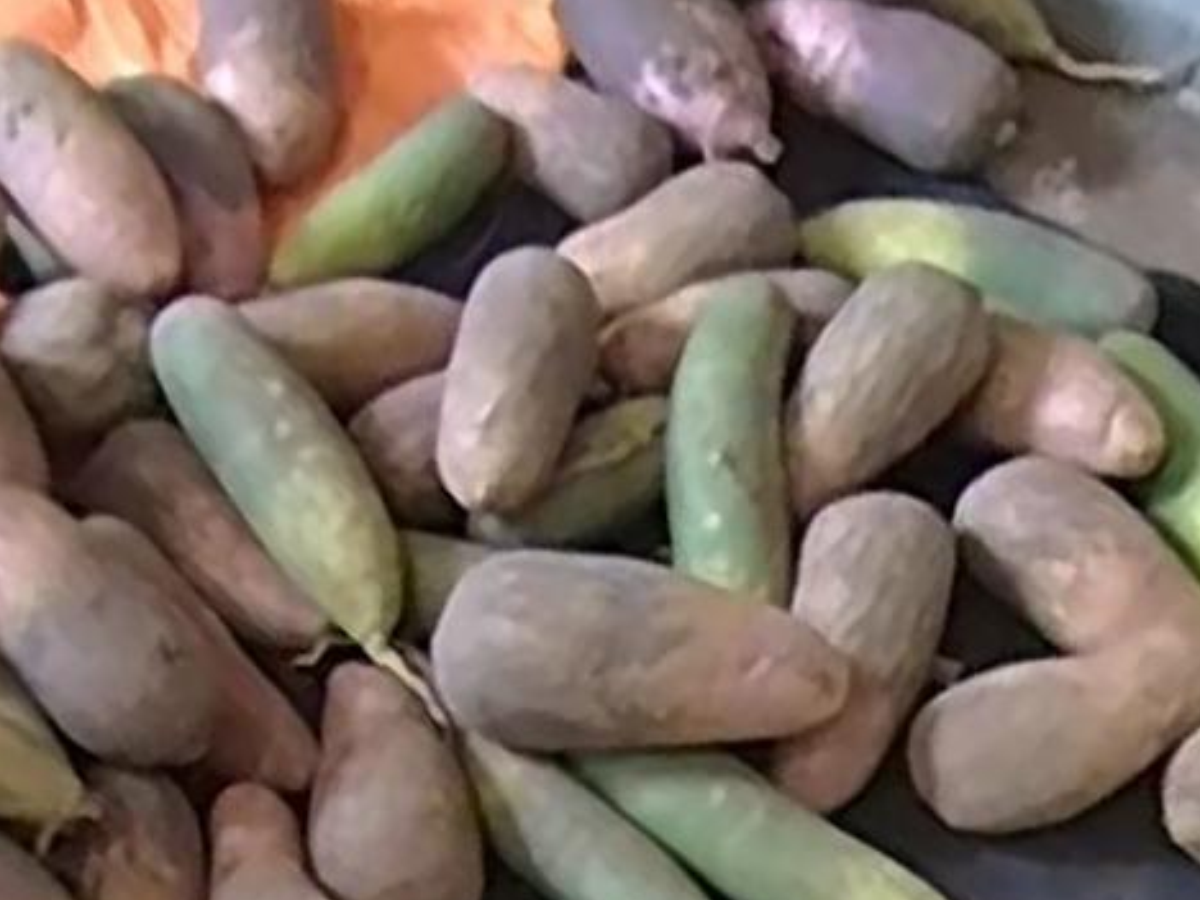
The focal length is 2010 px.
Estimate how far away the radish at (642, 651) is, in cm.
88.6
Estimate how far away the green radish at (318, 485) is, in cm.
94.6
